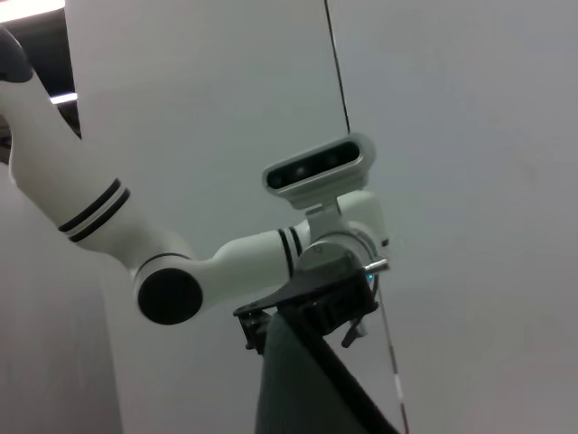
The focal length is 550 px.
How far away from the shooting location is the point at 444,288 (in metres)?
0.760

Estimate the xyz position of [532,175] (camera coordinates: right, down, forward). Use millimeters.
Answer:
(332, -59, 772)

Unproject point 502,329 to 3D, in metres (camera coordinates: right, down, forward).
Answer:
(0.283, 0.152, 0.751)

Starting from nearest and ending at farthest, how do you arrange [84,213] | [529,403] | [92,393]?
1. [84,213]
2. [529,403]
3. [92,393]

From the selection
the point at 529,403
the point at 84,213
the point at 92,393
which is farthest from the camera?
the point at 92,393

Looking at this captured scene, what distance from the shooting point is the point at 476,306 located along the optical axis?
756mm

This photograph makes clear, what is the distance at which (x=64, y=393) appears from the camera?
1041 millimetres

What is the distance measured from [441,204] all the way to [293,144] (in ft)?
0.744

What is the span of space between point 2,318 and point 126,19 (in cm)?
62.9

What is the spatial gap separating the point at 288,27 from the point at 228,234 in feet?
1.031

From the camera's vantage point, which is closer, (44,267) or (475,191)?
(475,191)

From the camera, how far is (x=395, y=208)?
0.774 m

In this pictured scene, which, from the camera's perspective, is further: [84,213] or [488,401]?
[488,401]

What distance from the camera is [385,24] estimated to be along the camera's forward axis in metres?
0.799

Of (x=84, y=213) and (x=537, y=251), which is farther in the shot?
(x=537, y=251)

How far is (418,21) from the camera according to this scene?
799mm

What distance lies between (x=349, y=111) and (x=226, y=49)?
20.3 centimetres

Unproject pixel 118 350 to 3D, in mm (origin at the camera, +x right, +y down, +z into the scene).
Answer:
(-246, 184, 768)

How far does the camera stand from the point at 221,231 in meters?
0.778

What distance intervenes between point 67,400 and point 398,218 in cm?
72.3

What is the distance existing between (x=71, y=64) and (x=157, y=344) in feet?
1.397

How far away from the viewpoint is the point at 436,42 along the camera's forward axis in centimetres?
79.5

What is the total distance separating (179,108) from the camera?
0.795 metres
